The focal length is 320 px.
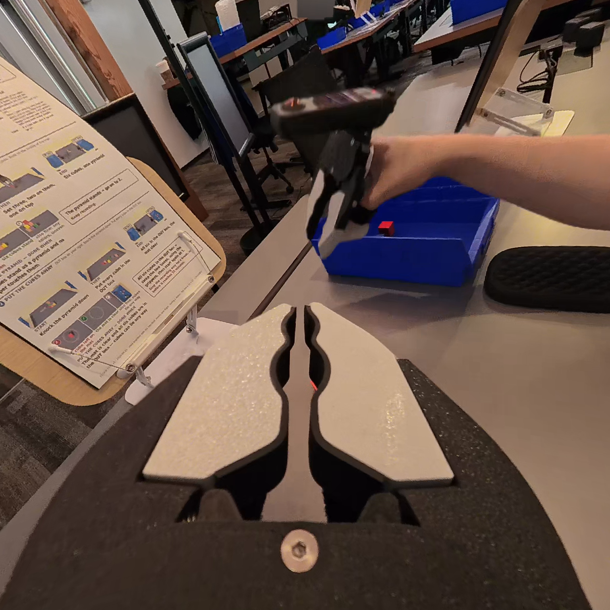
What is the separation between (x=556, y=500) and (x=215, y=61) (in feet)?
4.311

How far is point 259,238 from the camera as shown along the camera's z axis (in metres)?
2.441

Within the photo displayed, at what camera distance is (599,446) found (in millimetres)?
317

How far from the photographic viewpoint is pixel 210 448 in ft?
0.219

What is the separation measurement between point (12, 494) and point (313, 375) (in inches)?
85.93

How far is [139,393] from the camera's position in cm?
59.6

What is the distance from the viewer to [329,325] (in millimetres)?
112

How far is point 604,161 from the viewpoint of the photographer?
1.115 feet

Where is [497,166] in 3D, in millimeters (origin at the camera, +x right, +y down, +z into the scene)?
(207, -148, 359)

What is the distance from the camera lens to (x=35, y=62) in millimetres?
3343

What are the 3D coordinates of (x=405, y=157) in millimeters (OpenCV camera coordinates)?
(112, -162, 372)

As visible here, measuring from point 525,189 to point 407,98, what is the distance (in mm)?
1442

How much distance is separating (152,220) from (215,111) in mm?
611

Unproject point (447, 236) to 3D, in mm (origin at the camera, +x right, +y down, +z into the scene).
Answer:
(281, -132, 647)

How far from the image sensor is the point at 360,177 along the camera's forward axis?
0.360 meters

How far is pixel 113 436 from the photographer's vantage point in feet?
0.226

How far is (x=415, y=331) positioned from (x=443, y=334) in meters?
0.041

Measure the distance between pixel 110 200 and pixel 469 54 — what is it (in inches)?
78.84
